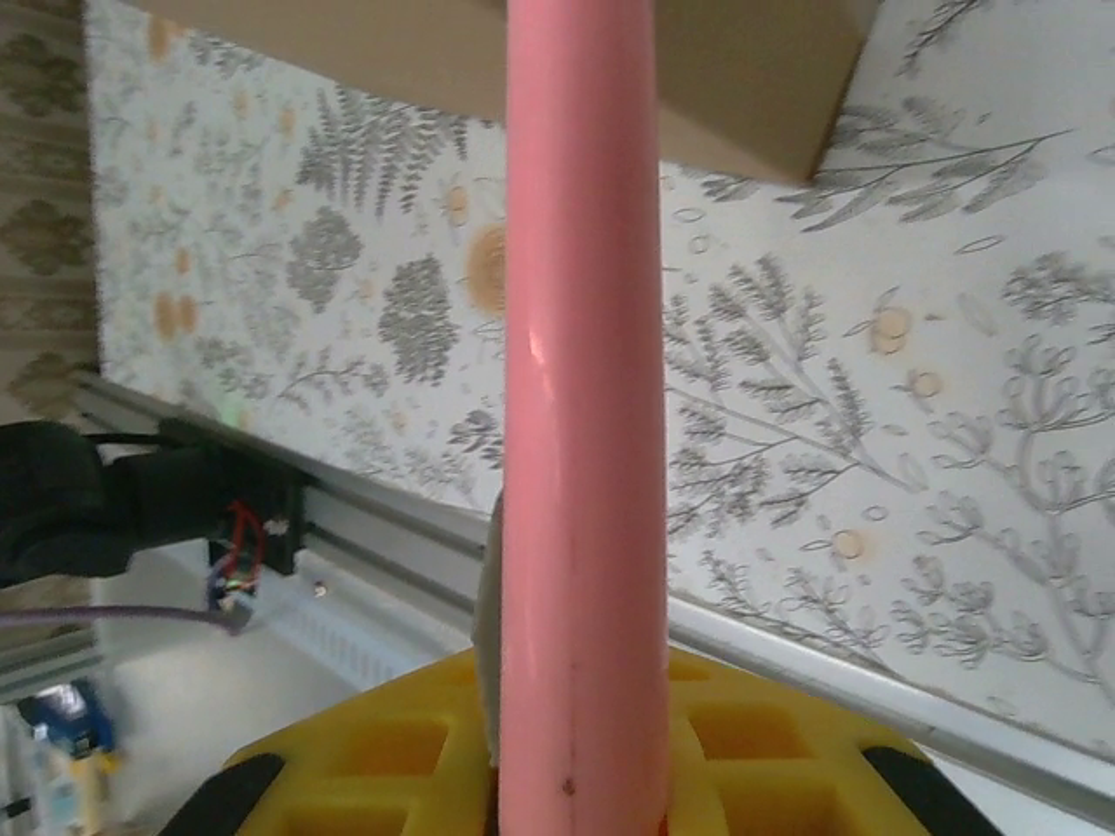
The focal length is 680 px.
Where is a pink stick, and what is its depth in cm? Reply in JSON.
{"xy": [582, 748], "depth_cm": 5.4}
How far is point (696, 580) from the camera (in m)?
0.250
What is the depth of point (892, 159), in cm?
19.5
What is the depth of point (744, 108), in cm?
16.9
